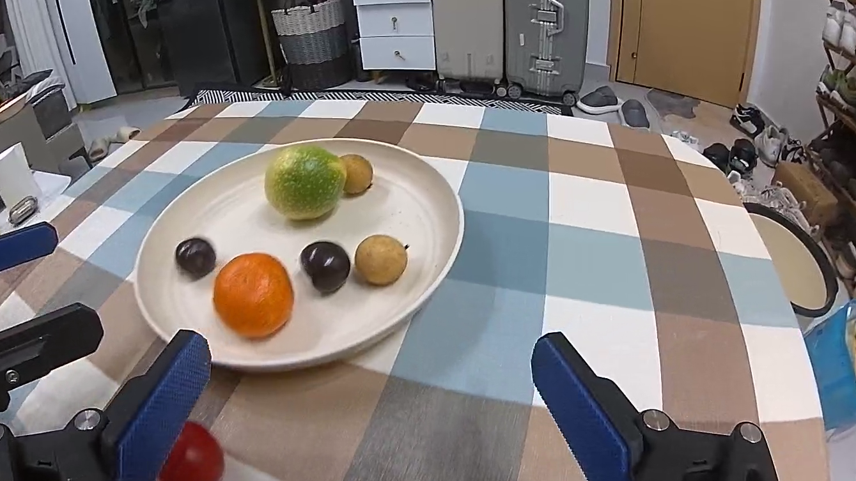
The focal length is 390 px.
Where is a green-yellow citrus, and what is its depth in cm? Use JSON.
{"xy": [302, 181], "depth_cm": 22.8}
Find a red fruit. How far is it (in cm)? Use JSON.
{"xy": [193, 457], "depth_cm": 11.8}
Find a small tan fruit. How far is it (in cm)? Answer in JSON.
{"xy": [382, 259], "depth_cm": 19.6}
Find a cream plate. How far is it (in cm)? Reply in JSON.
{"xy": [435, 195], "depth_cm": 24.3}
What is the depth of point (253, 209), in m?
0.278
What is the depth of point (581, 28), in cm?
123.7
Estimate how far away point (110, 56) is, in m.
2.237
